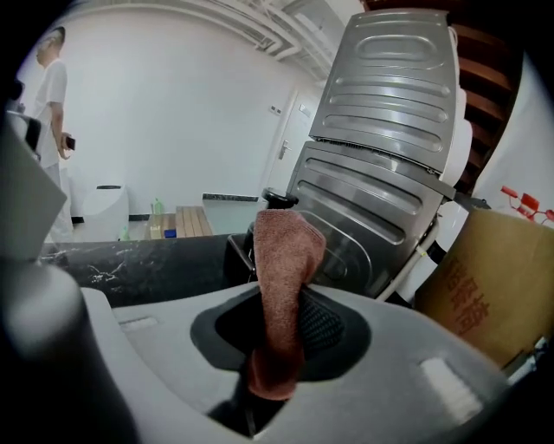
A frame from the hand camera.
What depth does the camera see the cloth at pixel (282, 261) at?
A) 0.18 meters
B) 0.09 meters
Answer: B) 0.09 meters
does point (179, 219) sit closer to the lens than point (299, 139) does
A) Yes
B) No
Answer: A) Yes
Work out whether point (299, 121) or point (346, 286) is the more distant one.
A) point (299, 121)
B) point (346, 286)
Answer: A) point (299, 121)
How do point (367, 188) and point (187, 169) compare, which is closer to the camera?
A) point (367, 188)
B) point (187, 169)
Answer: A) point (367, 188)
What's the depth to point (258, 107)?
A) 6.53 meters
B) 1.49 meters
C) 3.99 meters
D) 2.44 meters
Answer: B) 1.49 meters
